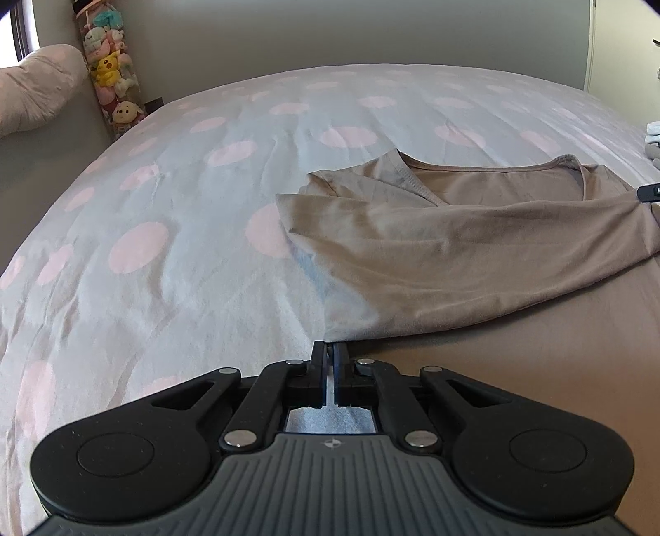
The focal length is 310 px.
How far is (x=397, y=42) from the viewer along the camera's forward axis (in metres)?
1.336

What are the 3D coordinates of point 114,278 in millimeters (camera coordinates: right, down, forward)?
(-200, 4, 231)

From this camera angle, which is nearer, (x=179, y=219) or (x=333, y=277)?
(x=333, y=277)

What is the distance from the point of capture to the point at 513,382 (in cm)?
14.3

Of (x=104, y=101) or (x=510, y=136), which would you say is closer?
(x=510, y=136)

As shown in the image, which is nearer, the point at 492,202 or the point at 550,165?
the point at 492,202

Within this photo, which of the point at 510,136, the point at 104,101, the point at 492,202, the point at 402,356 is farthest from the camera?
the point at 104,101

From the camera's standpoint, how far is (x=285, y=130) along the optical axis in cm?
40.5

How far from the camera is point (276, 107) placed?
49.7 centimetres

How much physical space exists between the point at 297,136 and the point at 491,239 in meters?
0.287

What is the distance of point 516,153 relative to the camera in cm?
33.0

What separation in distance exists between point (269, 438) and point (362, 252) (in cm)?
15.8

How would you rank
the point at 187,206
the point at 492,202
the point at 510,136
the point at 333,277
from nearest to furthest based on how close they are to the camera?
the point at 333,277 → the point at 492,202 → the point at 187,206 → the point at 510,136

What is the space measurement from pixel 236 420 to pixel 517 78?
118.9cm

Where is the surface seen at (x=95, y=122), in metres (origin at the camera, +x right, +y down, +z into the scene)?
(-1.412, -0.905, 1.254)

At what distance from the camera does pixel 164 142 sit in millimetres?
473

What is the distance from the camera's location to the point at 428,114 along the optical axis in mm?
422

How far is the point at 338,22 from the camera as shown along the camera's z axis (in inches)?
49.55

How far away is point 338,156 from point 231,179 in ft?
0.402

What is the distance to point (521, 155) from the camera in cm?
32.4

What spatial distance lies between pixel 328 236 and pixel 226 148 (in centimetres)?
26.6

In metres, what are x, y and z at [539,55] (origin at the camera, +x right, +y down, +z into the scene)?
(1.381, -1.448, 1.275)

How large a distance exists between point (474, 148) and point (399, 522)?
396 millimetres
